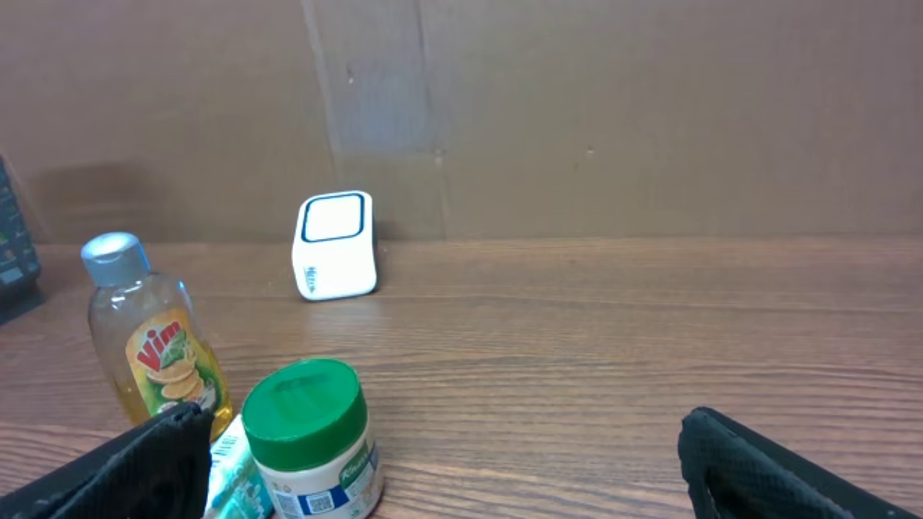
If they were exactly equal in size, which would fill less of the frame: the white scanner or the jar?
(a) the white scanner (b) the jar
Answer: (a)
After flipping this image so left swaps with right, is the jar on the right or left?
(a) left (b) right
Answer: (b)
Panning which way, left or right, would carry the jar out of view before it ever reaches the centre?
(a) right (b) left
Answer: (a)
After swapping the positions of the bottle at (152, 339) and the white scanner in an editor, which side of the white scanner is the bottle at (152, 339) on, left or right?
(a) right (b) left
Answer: (a)
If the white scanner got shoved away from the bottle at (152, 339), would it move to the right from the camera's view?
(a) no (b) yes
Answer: (b)
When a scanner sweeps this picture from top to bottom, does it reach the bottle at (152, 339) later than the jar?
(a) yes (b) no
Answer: (b)
